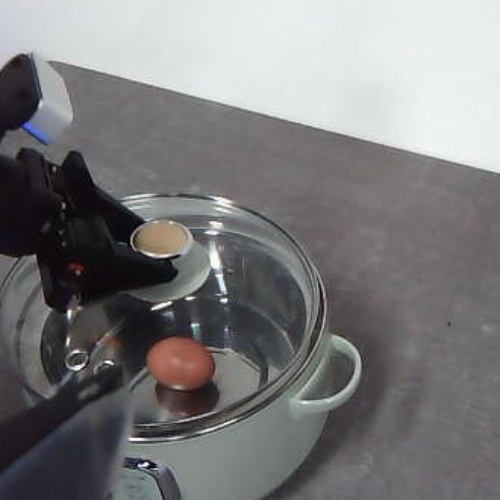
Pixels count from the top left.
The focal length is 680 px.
> Down or up in the picture: which way must the pot seen at (x=214, y=449) go to end up at the egg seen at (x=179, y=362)? Format: JSON
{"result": "up"}
> If the lid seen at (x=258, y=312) stays put, which way does the egg go to reach it, right or left? Format: JSON
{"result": "right"}
> Up or down in the image: which way must the lid move to reach the pot seen at (x=214, y=449)? Format: JSON
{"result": "down"}
> Is the egg too wide to fit between gripper fingers opened all the way to 10 centimeters? Format: JSON
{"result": false}
